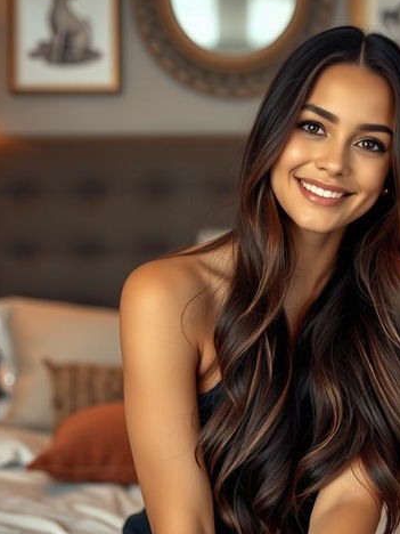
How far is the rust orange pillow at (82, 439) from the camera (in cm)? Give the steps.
Endpoints: (27, 467), (135, 467)
Actual span: about 26.4 cm
Span in the image = 135 - 27 = 108 px
Focal length: about 1080 px
Distance = focal length * actual span / span in the image = 1080 * 26.4 / 108 = 264.0 cm
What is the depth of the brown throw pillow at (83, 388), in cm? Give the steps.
Endpoints: (50, 392), (122, 392)
Actual span: about 21.1 cm
Span in the image = 122 - 50 = 72 px
Distance = focal length * actual span / span in the image = 1080 * 21.1 / 72 = 316.5 cm
